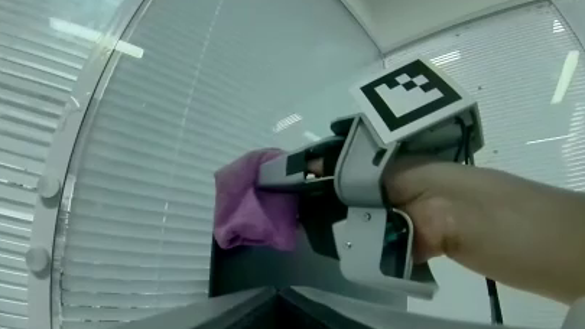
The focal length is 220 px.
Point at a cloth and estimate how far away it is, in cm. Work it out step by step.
Position in the image: (254, 201)
Edges: (255, 245), (258, 150)
Apparent size = sqrt((258 - 255)^2 + (245 - 150)^2) = 95 px
Actual size: about 9.8 cm
Distance = focal length * actual size / apparent size = 220 * 9.8 / 95 = 22.7 cm
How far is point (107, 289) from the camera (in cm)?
24.9
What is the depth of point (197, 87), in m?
0.39
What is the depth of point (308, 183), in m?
0.18
